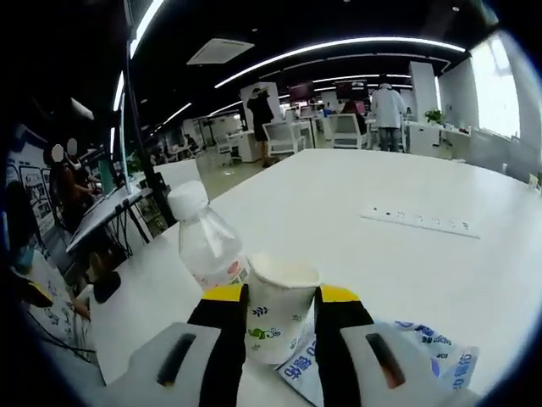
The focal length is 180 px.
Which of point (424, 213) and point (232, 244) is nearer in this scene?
point (232, 244)

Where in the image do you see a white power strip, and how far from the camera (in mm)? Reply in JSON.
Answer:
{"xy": [418, 221], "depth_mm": 279}

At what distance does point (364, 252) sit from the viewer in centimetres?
25.7

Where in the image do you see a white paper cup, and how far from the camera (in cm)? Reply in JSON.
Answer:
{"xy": [279, 309], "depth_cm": 9.6}

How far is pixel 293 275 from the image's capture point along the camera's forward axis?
10.7 centimetres

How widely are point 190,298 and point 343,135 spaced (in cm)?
264.6

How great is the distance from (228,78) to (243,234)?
16.687ft

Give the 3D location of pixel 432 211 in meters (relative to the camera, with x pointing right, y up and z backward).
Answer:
(0.343, -0.010, -0.290)

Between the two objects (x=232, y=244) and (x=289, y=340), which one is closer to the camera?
(x=289, y=340)

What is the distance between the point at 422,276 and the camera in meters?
0.180

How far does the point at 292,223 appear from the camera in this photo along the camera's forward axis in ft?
1.215

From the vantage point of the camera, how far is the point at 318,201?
43.0 centimetres

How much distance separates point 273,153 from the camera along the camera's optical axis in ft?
8.944

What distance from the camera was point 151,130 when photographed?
4.191 m

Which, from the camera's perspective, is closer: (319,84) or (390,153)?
(390,153)

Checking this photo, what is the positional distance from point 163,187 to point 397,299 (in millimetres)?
640

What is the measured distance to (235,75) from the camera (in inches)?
144.83

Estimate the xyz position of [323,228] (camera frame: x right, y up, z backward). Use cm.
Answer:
(8.7, -4.1, -33.5)

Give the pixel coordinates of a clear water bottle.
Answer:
[207,247]

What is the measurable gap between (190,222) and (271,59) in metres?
4.575
